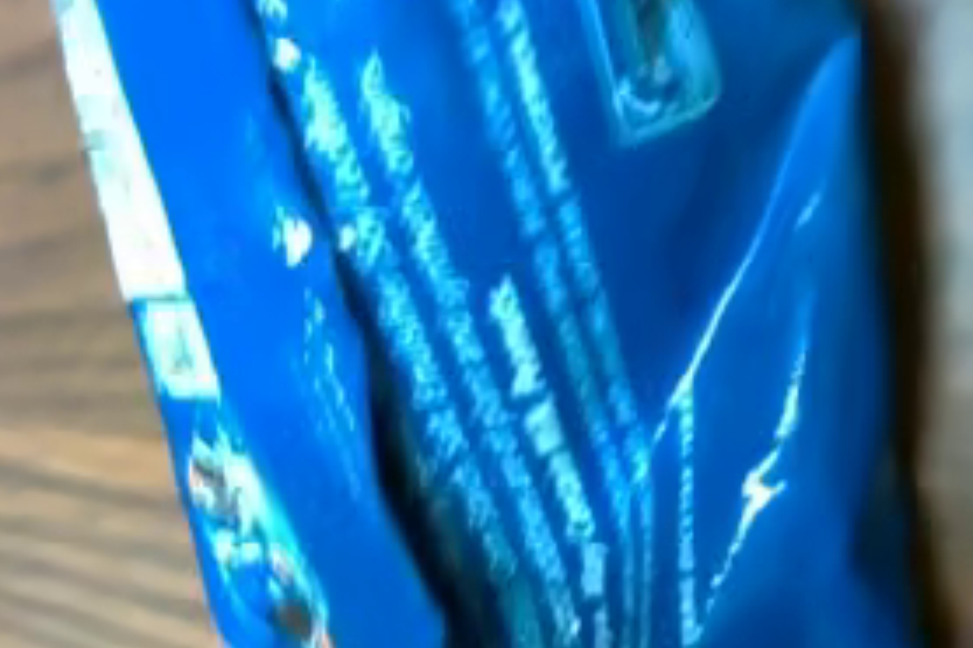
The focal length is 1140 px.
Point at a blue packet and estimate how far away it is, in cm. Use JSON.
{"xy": [467, 92], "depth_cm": 6.6}
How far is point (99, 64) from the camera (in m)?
0.07
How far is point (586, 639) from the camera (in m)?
0.08
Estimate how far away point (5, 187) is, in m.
0.13
